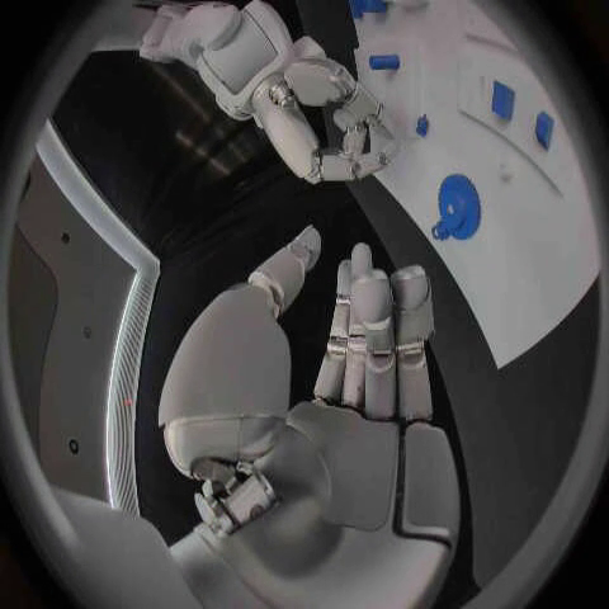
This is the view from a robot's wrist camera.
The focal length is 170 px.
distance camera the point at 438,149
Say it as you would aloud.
one hundred thirty-seven millimetres
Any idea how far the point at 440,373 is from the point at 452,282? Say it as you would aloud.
one hundred eighty-three millimetres
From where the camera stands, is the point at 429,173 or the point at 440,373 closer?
the point at 429,173
